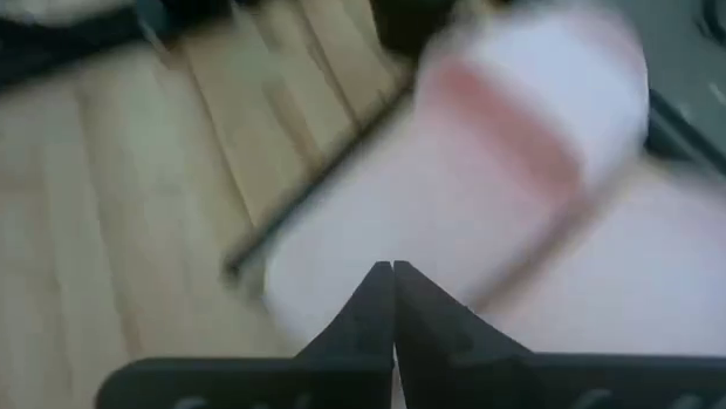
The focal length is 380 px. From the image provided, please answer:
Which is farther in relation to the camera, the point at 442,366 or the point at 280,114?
the point at 280,114

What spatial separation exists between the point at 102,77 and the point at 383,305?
1.630 ft

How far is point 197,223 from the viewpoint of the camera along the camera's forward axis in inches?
14.08

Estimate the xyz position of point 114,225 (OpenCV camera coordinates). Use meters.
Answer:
(-0.238, 0.020, 0.358)

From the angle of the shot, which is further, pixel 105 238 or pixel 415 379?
pixel 105 238

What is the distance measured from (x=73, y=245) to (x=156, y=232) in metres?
0.08

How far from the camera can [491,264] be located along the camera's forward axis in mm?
165

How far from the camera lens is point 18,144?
399mm

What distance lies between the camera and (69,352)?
313 millimetres

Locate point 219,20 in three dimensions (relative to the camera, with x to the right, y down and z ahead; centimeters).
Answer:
(-17.6, -22.6, 46.4)

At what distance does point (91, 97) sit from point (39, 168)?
0.311 feet

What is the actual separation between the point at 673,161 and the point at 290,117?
0.39 m

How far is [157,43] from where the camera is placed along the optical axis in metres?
0.45

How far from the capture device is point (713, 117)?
42.6 cm

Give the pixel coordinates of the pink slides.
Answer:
[538, 124]

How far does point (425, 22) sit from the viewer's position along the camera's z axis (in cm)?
40.2

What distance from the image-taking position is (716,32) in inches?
18.78

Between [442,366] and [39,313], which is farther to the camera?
[39,313]
